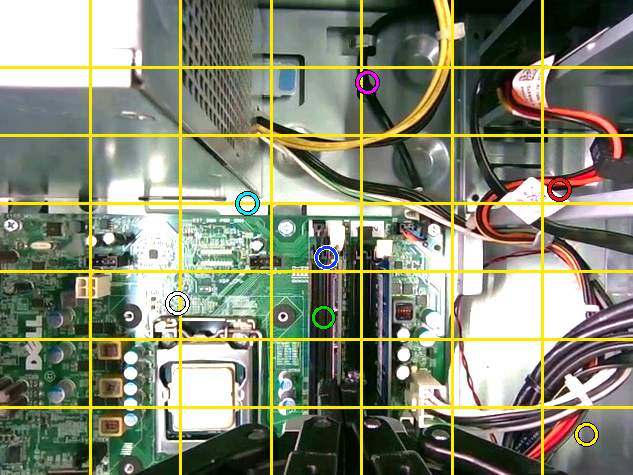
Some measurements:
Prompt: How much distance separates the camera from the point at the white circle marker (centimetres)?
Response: approx. 19.3 centimeters

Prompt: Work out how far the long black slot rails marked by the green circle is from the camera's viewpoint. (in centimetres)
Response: approx. 19.0 centimeters

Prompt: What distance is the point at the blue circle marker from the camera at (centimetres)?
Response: approx. 19.0 centimeters

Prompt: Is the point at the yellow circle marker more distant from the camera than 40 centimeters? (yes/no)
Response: no

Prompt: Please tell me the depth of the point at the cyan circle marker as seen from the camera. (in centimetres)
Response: approx. 20.2 centimeters

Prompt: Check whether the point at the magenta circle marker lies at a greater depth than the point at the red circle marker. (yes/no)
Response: yes

